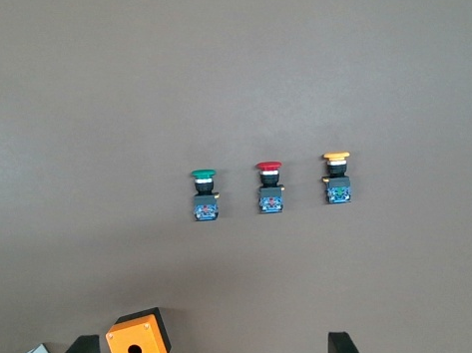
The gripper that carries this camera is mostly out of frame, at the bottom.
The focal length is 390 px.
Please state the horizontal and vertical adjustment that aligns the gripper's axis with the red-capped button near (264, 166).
5.3 centimetres right; 6.2 centimetres up
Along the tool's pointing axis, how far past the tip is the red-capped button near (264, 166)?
43.5 centimetres
